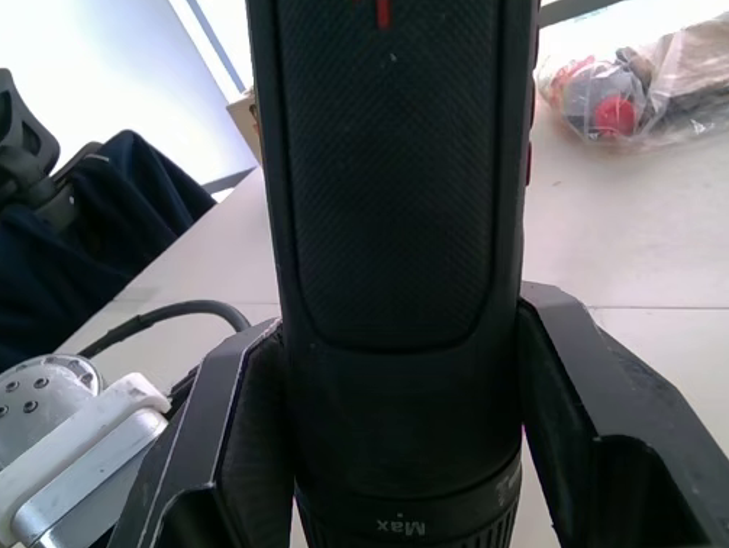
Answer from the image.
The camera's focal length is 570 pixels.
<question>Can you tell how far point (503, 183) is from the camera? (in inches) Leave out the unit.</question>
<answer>2.6</answer>
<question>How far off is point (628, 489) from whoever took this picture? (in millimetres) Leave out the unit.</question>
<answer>59</answer>
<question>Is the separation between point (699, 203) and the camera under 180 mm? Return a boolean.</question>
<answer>False</answer>
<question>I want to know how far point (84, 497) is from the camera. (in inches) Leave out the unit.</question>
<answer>5.0</answer>
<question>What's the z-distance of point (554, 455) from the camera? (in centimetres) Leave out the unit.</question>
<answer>6.7</answer>
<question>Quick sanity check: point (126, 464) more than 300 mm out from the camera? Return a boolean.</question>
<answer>False</answer>
